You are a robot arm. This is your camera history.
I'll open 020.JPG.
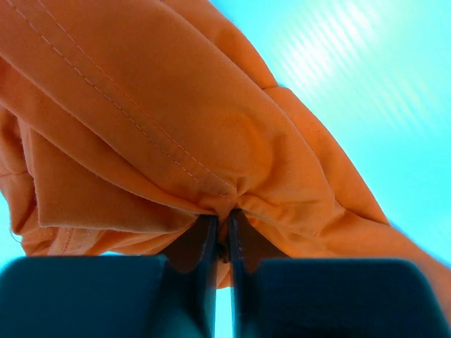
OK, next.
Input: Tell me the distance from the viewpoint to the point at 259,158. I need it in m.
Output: The camera is 0.120 meters from the point at 259,158.
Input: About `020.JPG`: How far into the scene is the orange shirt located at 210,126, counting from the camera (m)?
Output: It's about 0.110 meters away.
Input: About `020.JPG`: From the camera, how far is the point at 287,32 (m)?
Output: The point at 287,32 sits about 0.138 meters away.
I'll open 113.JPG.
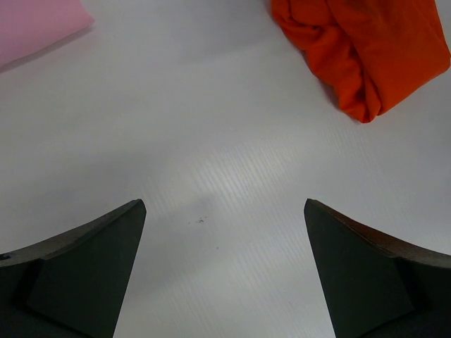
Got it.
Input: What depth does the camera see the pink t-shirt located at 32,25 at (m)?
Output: 0.247 meters.
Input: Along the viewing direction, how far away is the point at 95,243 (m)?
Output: About 0.096 meters from the camera.
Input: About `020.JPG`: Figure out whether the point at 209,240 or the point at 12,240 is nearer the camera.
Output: The point at 209,240 is nearer the lens.
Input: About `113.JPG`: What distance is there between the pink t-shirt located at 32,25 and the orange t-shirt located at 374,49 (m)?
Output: Straight line: 0.334 meters.
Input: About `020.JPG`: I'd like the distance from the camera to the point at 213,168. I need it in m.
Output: Approximately 0.113 meters.
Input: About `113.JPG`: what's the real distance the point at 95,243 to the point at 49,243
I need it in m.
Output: Estimated: 0.014 meters.
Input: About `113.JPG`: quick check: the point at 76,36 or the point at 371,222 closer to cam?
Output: The point at 76,36 is nearer.
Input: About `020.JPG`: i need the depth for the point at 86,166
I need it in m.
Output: Looks like 0.110 meters.
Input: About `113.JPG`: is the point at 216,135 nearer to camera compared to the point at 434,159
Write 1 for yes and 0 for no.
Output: 1
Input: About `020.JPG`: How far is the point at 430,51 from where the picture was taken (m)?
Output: It's 0.137 meters away.
